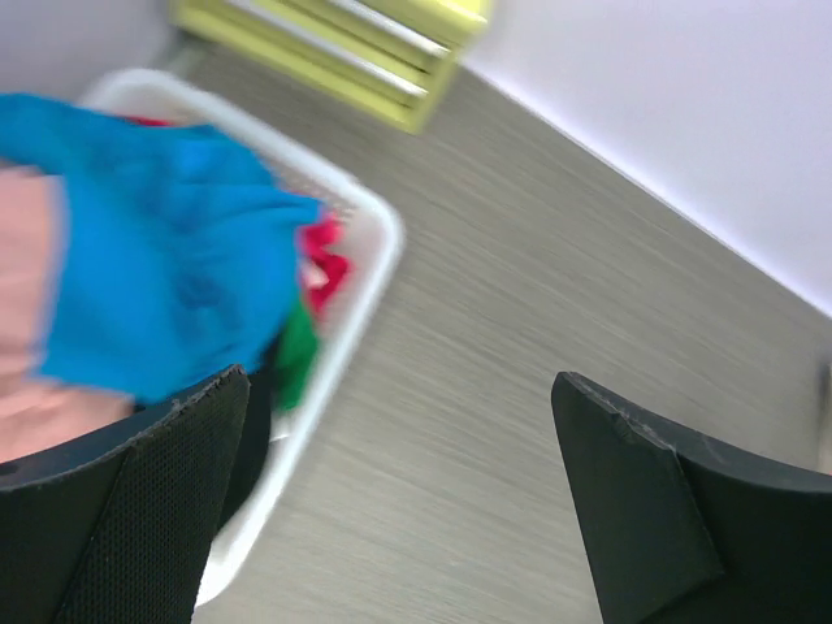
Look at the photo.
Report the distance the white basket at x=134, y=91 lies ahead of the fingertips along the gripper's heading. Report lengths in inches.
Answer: Still 12.0 in.
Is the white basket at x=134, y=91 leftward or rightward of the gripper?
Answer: Going by the photo, left.
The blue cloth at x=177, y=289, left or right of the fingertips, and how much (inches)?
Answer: I'd say 4.8 in to the left.
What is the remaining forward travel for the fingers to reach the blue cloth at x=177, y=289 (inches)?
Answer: Around 4.0 in to go.
